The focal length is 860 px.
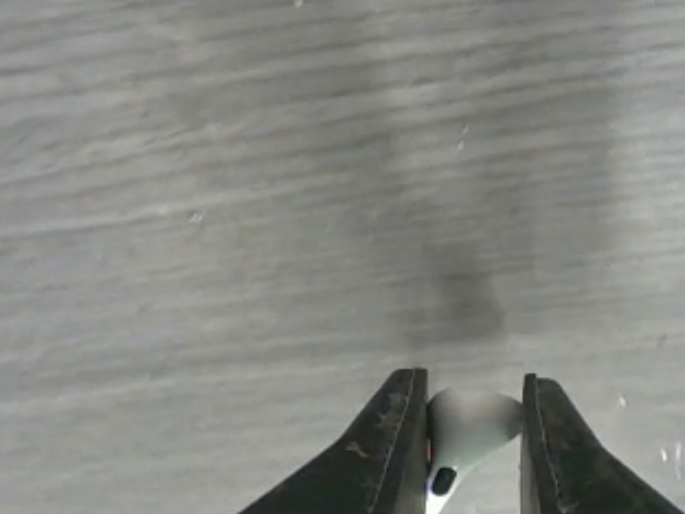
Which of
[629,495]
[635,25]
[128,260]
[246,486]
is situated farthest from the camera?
[246,486]

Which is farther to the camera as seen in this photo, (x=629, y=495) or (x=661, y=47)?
(x=661, y=47)

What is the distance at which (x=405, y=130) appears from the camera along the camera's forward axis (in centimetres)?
14.6

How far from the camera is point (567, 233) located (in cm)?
15.0

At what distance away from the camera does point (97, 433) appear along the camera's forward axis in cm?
18.3

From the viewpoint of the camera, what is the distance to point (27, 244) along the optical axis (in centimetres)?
16.5

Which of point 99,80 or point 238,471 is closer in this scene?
point 99,80

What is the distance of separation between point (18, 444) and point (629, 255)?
0.423 feet

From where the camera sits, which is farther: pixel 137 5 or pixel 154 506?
pixel 154 506

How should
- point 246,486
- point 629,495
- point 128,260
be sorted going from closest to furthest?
point 629,495 → point 128,260 → point 246,486

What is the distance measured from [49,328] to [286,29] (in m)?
0.075

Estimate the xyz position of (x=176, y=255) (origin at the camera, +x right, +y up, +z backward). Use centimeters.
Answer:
(-2.9, 0.0, -16.2)

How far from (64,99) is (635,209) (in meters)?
0.098

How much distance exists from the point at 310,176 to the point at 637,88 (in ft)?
0.188

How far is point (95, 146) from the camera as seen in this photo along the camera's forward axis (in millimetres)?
155

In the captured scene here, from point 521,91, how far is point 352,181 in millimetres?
33

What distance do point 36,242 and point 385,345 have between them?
66 millimetres

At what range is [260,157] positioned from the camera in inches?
5.97

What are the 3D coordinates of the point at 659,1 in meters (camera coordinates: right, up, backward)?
(0.050, 0.040, -0.131)

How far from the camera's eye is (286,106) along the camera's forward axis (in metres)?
0.147

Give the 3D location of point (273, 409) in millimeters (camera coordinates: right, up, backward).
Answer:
(-13, -31, -175)

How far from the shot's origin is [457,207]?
0.495ft

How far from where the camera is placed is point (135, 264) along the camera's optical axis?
16.4 cm
